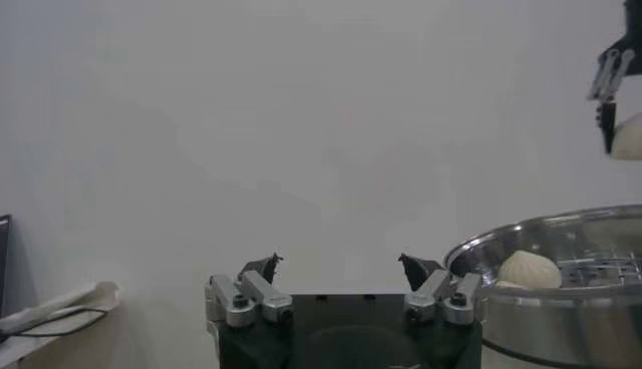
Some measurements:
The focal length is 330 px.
the point at [535, 317] camera distance (cm): 30.0
the point at [275, 169] depth (cm): 70.3
depth at the point at [544, 295] (cm): 29.1
the point at [427, 213] distance from lens (cm): 69.3
lens-to-point at [431, 72] distance (cm): 69.0
real distance the point at [544, 295] to the point at [275, 169] (cm): 52.7
the point at [468, 175] distance from the point at [362, 161] (cm): 22.5
the point at [468, 175] depth (cm): 69.0
